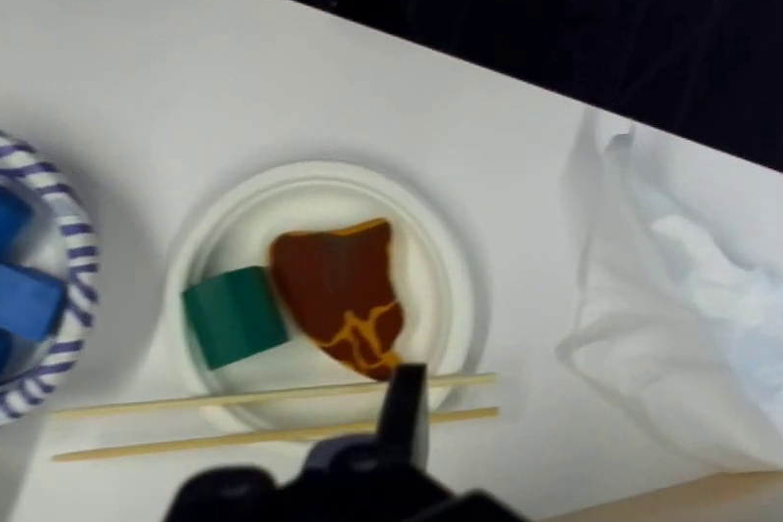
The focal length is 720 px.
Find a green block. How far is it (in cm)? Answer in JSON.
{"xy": [235, 319], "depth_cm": 33.9}
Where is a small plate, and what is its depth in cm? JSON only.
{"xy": [448, 299], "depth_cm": 35.7}
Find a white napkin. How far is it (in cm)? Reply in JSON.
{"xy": [674, 337], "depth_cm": 36.5}
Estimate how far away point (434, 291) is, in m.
0.362
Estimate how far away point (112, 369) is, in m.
0.372
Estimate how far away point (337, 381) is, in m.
0.364
